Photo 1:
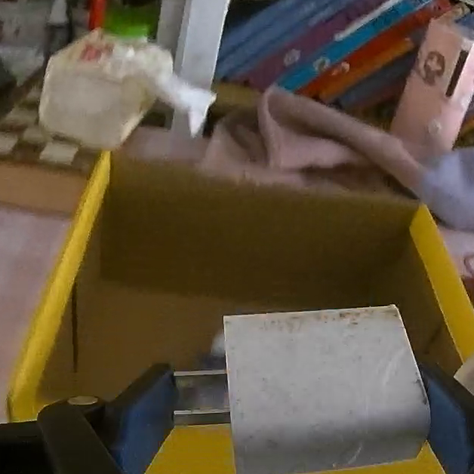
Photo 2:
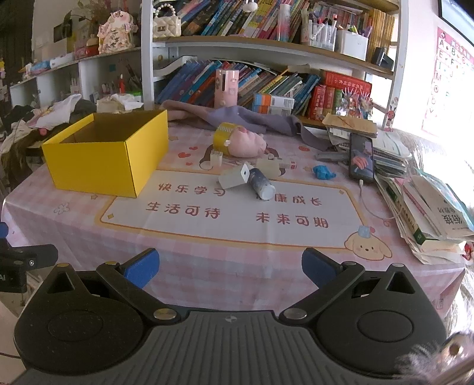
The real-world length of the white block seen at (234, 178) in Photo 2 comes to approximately 0.061 metres.
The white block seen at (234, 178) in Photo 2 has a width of 0.035 metres.
